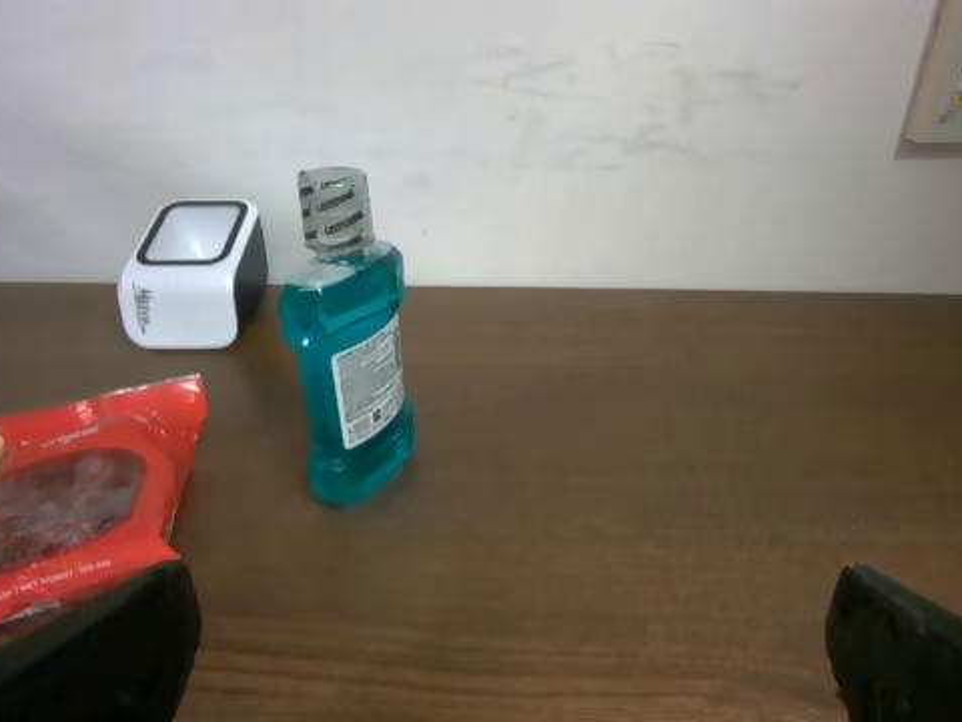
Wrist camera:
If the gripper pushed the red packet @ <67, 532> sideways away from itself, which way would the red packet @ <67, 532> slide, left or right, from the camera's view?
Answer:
Left.
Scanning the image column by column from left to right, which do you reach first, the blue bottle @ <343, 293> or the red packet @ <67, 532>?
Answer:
The red packet.
